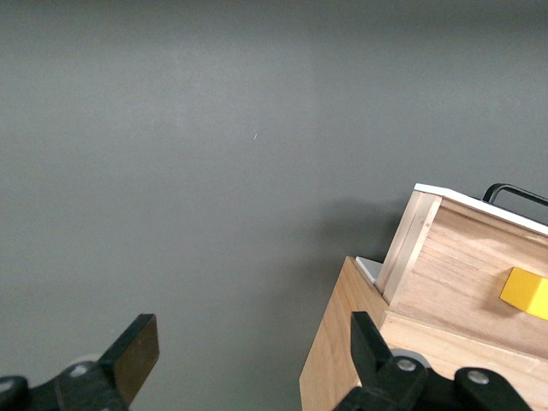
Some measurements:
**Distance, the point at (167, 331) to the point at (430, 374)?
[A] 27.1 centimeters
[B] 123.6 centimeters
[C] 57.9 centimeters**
C

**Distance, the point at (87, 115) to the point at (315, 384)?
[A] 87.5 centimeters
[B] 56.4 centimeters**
B

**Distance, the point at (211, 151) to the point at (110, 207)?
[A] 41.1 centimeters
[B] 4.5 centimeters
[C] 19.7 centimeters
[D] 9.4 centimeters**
C

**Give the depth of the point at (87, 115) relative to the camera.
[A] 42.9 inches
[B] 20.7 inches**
B

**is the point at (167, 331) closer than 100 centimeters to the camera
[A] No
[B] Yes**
B

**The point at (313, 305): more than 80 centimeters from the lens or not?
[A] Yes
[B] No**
B

